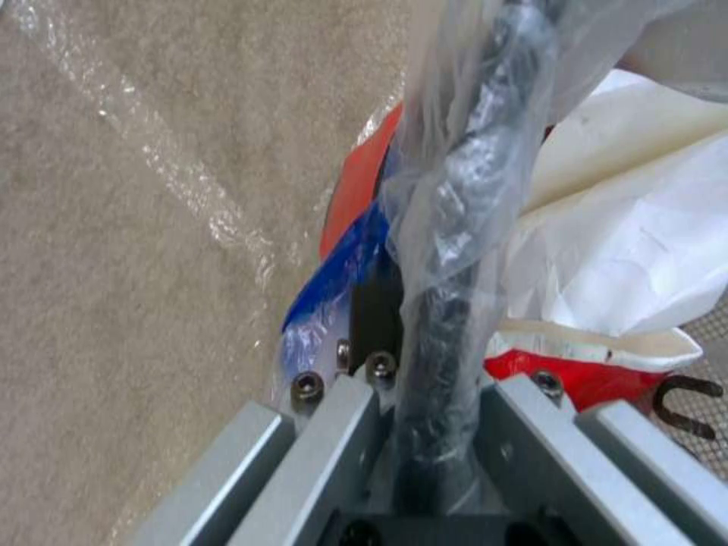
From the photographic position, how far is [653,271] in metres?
0.17

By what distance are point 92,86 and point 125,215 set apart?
11.3 centimetres

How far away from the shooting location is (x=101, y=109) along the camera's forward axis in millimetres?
406

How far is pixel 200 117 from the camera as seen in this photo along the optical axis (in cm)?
44.3

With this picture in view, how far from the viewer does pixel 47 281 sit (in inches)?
14.69

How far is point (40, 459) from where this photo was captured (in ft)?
1.17

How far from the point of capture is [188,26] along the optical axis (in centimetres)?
44.7

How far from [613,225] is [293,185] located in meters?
0.38

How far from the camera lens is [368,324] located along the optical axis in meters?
0.12

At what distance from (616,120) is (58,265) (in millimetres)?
482

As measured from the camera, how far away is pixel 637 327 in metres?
0.17

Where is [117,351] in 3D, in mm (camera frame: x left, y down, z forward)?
(262, 65, 390)

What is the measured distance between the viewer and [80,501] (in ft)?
1.20

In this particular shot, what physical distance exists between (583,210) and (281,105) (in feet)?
1.31

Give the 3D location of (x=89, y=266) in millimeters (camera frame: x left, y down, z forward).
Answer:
(290, -2, 388)

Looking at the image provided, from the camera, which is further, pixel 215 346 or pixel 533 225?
pixel 215 346

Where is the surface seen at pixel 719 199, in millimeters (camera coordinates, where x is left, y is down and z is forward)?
(-158, -23, 162)

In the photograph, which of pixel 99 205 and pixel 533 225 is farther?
pixel 99 205

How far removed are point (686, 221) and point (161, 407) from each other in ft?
1.49

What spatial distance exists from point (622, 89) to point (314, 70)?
41.0 cm

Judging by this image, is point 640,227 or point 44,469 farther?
point 44,469
